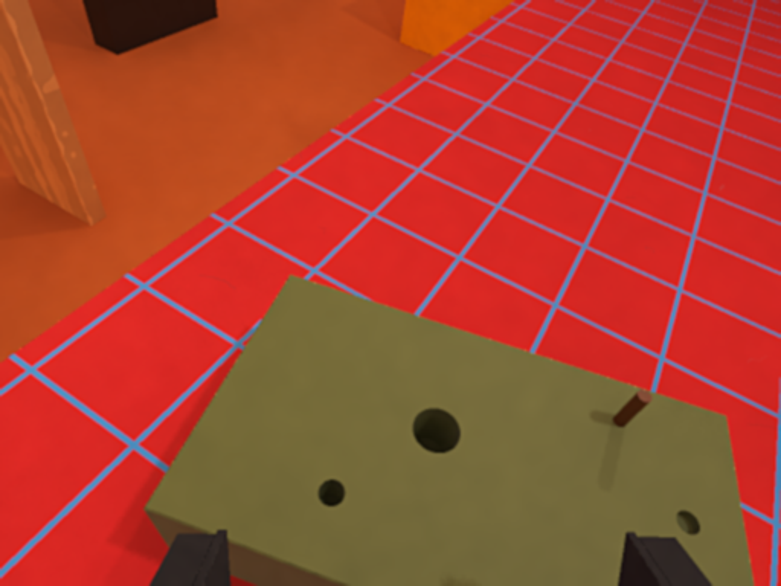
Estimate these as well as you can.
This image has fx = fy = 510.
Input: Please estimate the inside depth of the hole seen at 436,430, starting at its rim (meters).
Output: 0.020
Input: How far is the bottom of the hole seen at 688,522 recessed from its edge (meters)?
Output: 0.003
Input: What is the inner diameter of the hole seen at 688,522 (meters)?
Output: 0.006
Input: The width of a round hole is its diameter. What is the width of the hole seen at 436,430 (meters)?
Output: 0.014
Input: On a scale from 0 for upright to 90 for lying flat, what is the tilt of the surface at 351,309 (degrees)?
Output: 90
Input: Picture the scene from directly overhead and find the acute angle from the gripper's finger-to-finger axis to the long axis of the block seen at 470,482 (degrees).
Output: 17
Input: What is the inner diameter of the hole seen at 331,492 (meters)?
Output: 0.007
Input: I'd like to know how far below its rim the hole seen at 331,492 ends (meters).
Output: 0.011
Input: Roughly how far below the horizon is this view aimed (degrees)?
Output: 48
